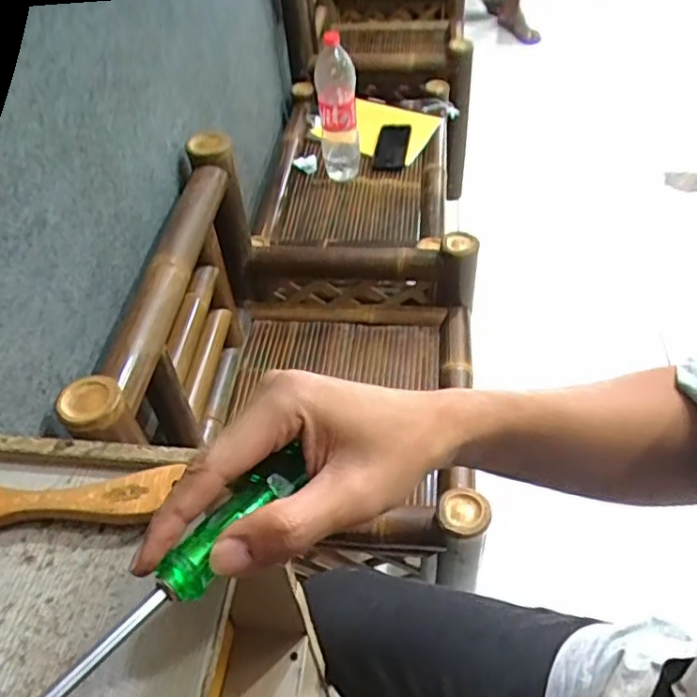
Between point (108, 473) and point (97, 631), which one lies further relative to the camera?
point (108, 473)

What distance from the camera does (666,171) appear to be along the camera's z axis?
1.812 m

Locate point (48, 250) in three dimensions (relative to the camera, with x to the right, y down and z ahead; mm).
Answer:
(-337, -110, 707)

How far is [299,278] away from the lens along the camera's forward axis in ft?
3.956

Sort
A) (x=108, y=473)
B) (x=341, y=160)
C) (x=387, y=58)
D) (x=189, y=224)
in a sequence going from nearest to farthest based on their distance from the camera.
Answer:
(x=108, y=473) < (x=189, y=224) < (x=341, y=160) < (x=387, y=58)

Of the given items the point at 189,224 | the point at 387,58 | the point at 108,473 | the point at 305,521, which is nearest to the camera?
the point at 305,521

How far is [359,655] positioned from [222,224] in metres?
0.673

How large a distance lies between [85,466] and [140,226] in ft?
2.017

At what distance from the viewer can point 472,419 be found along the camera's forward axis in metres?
0.321

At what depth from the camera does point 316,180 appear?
1410 mm

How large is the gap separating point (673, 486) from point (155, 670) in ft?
1.089

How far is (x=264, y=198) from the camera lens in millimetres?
1444

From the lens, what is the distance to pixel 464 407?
1.058 ft

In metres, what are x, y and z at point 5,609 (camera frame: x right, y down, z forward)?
(-0.173, 0.131, 0.317)

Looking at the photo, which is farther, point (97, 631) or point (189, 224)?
point (189, 224)

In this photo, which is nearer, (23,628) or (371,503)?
(371,503)

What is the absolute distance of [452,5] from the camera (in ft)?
5.466

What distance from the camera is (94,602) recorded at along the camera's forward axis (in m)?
0.317

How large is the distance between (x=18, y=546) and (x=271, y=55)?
139.3 centimetres

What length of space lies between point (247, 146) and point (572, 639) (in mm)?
1149

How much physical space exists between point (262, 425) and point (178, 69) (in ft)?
3.039

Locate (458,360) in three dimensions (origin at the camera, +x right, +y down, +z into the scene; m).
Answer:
(0.195, 0.021, 1.113)

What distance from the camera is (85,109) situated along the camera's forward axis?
77.1cm
